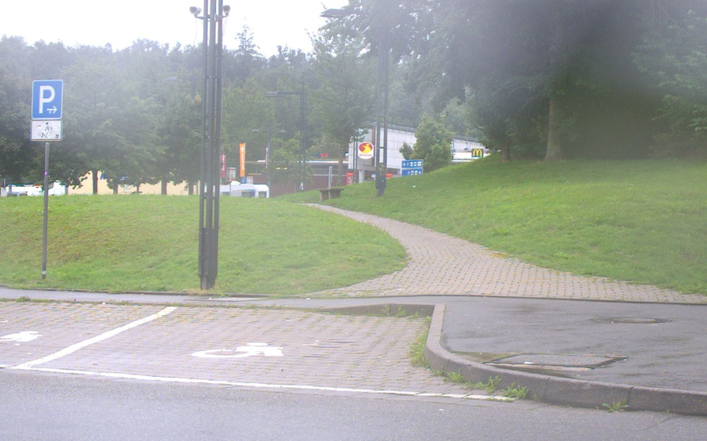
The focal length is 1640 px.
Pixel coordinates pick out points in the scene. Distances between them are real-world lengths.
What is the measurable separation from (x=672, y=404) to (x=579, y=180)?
2929 centimetres

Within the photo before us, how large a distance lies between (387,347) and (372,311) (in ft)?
10.9

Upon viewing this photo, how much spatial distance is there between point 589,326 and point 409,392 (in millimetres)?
4292

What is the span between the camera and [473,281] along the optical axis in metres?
22.9

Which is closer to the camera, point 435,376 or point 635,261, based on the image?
point 435,376

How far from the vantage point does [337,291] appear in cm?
2263

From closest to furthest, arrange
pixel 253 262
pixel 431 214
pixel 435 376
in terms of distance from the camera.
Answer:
1. pixel 435 376
2. pixel 253 262
3. pixel 431 214

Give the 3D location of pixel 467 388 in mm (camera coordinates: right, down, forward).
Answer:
(884, 1296, 12777)

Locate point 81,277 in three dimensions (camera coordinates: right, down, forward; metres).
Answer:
(-4.17, 0.88, 25.22)

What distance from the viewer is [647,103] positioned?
161 ft

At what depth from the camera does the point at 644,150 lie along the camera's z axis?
1936 inches

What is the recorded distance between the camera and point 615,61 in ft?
154

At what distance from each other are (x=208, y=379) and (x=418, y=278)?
32.7 ft

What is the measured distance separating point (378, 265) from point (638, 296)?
5718 mm

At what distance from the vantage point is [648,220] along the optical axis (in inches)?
1150

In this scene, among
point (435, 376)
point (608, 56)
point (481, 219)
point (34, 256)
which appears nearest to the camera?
point (435, 376)

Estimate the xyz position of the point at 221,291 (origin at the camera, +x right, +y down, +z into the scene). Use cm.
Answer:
(-185, 99, 2296)

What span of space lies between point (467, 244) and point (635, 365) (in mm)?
16360

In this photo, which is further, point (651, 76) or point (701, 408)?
point (651, 76)

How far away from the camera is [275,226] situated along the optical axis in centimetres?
2784

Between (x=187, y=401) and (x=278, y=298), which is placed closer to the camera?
(x=187, y=401)

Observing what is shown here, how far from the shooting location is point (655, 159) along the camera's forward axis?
43485mm

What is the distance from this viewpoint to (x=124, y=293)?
23555 mm
